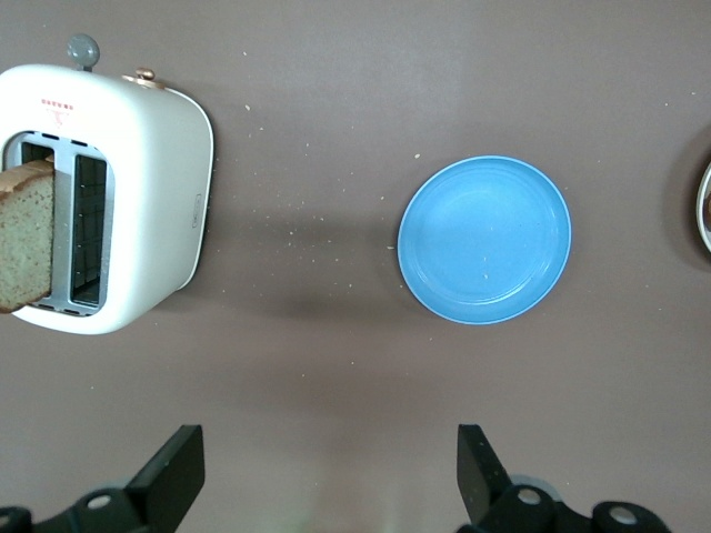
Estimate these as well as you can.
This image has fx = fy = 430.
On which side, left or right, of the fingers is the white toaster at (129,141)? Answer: left
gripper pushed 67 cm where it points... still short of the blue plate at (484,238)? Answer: no
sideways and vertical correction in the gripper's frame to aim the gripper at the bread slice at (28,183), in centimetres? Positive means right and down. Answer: -23.5, -11.3
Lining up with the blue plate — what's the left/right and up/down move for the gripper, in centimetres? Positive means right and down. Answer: 15.9, -7.1
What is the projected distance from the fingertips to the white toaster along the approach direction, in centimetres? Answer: 18.1
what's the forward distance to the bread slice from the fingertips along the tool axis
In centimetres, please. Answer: 16.2
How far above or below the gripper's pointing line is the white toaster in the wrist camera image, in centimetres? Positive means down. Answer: -14.8
